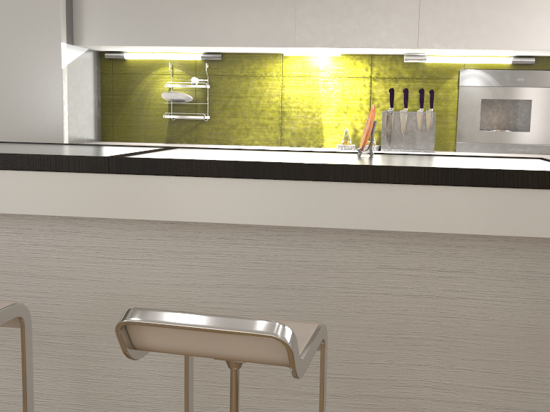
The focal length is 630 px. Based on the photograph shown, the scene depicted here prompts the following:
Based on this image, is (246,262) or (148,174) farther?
(246,262)

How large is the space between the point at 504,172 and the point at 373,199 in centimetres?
38

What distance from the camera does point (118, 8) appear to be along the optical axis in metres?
3.43

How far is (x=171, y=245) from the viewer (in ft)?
7.28

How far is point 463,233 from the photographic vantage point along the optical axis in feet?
6.05

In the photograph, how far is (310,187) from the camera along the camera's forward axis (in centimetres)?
190

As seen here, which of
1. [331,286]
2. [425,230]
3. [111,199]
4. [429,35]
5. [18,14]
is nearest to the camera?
[425,230]

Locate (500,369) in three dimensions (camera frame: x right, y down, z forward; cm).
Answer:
(75, 55, 209)

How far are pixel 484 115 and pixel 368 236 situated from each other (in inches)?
69.3

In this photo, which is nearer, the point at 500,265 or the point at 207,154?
the point at 500,265

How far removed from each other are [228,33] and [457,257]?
1898mm

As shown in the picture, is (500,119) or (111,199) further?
(500,119)

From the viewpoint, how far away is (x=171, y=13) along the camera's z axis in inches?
133

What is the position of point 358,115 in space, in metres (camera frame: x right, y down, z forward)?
(0.49, -0.53, 3.63)

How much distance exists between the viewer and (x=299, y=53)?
3619 mm

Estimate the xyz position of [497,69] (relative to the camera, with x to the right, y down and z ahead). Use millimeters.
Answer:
(1249, -771, 3464)

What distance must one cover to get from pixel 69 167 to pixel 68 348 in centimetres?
73

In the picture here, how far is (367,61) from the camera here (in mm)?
3577

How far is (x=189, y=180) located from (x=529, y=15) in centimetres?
211

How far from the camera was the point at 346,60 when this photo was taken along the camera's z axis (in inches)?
142

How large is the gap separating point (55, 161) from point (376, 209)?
1.02 meters

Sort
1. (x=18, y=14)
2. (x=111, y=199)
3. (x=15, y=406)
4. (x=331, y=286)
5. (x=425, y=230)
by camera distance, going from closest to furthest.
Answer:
1. (x=425, y=230)
2. (x=111, y=199)
3. (x=331, y=286)
4. (x=15, y=406)
5. (x=18, y=14)

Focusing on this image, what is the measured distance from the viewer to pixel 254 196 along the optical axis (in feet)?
6.34
